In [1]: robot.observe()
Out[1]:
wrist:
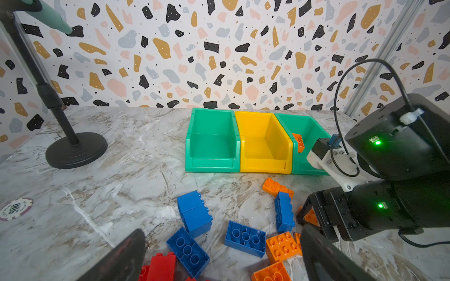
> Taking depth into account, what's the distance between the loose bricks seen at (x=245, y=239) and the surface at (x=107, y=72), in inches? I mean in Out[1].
24.6 in
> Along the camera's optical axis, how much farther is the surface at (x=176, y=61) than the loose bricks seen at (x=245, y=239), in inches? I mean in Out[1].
11.1 in
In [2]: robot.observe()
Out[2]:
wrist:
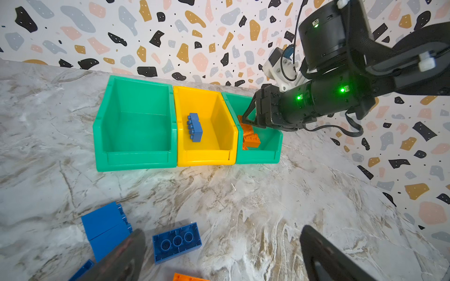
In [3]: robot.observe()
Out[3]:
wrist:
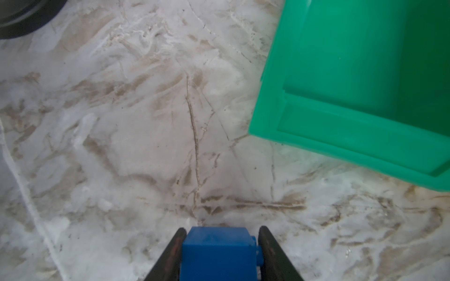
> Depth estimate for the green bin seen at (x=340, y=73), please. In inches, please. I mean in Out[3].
5.4 in
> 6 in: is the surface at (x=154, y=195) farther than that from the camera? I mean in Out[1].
yep
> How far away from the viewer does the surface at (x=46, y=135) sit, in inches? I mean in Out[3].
5.0 in
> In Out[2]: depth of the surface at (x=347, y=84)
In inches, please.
7.6 in
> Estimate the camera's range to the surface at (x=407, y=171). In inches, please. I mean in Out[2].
19.8 in
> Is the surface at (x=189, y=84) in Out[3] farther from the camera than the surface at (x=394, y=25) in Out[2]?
nope
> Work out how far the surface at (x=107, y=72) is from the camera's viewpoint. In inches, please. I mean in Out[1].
20.7 in
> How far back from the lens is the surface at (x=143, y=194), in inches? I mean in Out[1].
12.1 in
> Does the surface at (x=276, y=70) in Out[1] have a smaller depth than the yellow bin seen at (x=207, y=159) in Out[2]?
nope
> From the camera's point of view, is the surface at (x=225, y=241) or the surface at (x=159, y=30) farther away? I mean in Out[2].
the surface at (x=159, y=30)
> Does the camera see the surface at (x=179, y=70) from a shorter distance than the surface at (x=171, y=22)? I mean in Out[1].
nope
